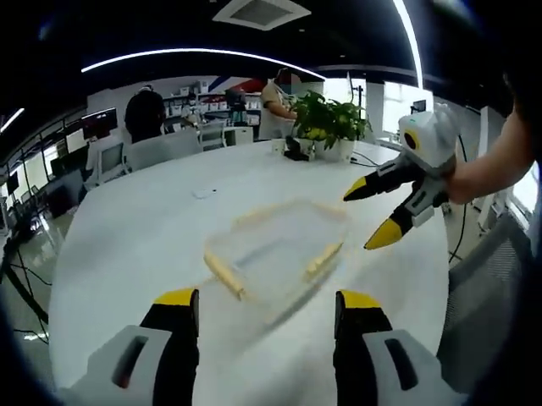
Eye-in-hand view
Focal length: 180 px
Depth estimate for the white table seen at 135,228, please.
32.4cm
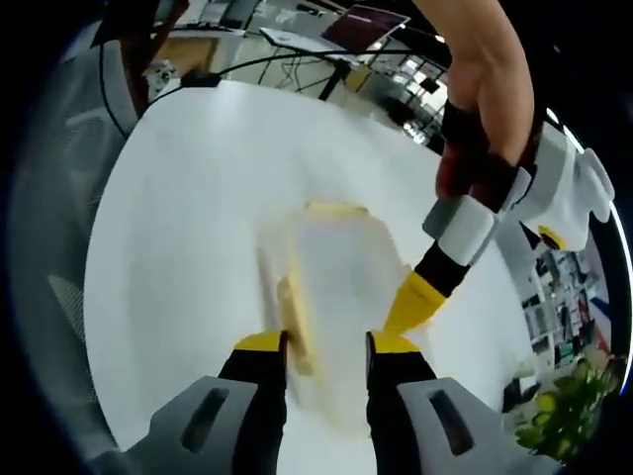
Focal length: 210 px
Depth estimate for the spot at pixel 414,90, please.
388.9cm
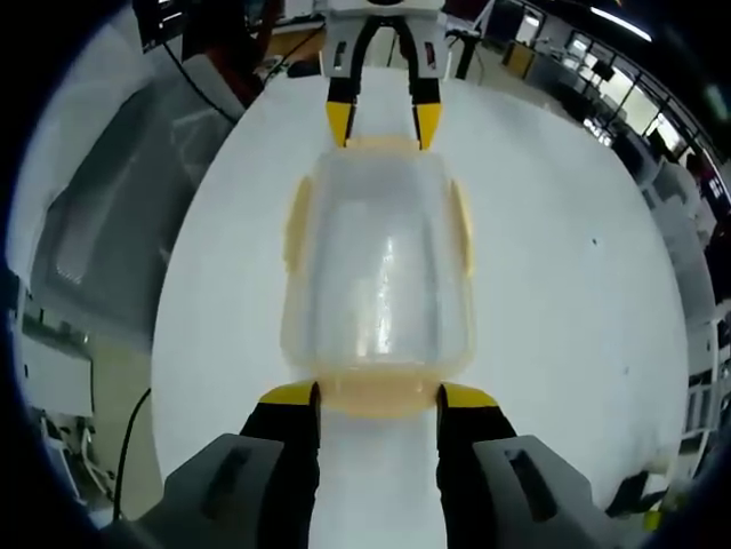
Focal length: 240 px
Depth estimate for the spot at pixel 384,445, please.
16.0cm
